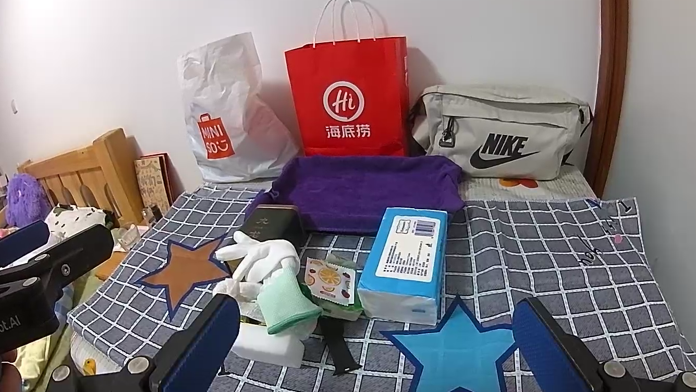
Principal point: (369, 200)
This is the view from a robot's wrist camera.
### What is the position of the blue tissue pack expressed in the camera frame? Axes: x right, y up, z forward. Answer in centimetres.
(2.6, -8.5, 34.8)

